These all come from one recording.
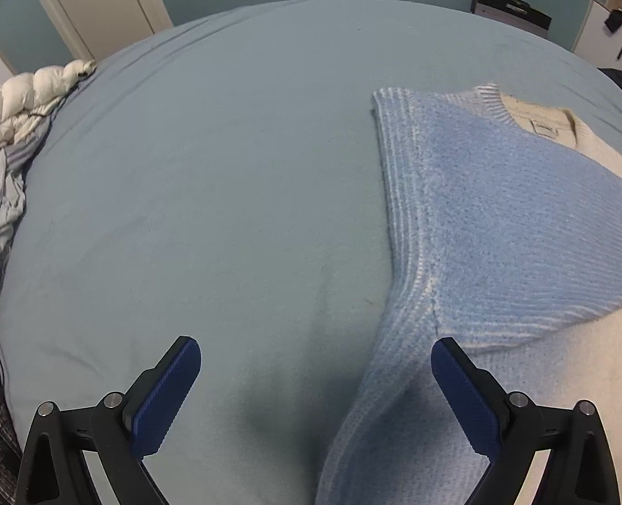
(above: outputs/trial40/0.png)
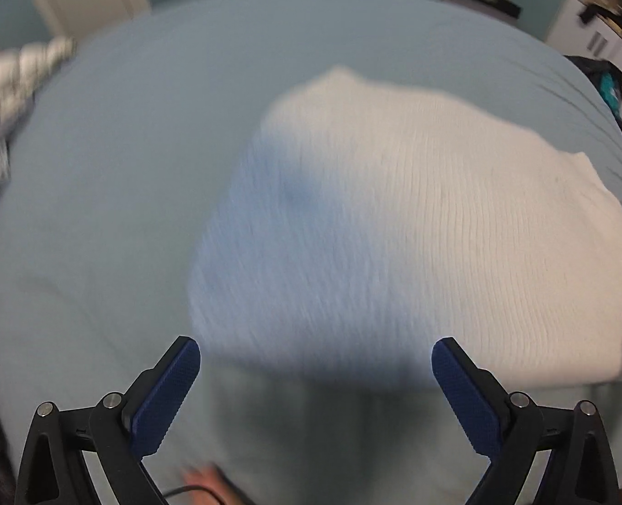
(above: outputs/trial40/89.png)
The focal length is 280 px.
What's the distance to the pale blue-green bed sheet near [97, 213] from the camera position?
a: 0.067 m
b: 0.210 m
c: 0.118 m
b
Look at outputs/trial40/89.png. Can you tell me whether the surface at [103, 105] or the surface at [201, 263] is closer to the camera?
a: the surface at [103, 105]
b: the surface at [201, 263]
b
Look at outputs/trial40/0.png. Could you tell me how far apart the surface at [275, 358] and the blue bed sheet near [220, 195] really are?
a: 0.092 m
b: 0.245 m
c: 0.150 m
c
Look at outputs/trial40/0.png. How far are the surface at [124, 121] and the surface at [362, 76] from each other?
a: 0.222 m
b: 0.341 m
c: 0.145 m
b
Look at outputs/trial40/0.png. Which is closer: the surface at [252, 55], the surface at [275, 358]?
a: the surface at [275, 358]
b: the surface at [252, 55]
a
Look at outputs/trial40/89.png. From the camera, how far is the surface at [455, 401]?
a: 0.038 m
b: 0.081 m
b
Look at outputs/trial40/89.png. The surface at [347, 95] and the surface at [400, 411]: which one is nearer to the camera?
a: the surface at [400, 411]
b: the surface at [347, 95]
a
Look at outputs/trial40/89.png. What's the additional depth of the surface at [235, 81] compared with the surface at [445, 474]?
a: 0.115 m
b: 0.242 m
a
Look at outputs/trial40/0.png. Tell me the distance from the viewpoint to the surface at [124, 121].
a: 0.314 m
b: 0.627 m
a
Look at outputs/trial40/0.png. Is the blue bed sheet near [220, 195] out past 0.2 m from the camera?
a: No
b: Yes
b
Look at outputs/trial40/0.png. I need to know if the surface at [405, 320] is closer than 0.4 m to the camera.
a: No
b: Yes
b
